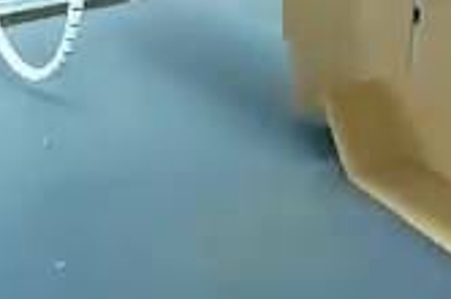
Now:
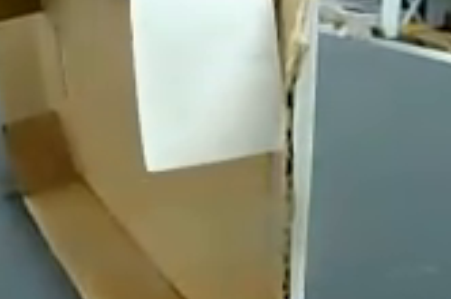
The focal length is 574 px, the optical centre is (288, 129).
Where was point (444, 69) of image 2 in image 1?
out of view
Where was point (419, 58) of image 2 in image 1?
out of view
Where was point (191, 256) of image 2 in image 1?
out of view
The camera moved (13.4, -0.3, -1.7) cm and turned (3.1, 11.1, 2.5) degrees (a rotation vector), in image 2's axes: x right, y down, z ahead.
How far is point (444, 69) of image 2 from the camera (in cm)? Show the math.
Same point in image 1: out of view, so can't triangulate
Depth by eye ≈ 60.4 cm
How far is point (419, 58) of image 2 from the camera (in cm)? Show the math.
Same point in image 1: out of view, so can't triangulate
Depth by eye ≈ 64.2 cm
